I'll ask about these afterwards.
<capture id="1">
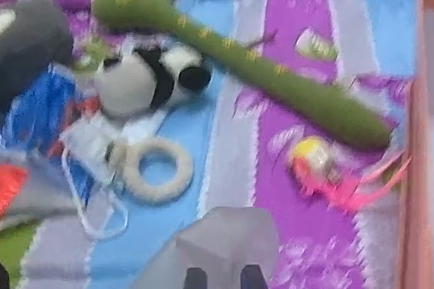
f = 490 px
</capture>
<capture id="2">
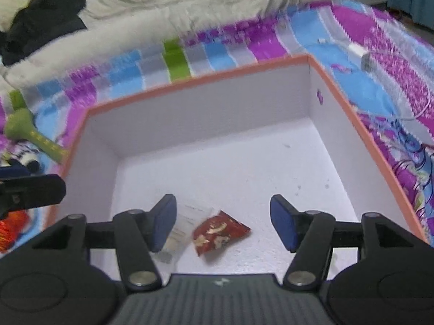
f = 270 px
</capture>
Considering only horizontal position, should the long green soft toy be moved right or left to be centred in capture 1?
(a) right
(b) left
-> a
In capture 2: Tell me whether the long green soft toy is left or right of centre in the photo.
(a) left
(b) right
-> a
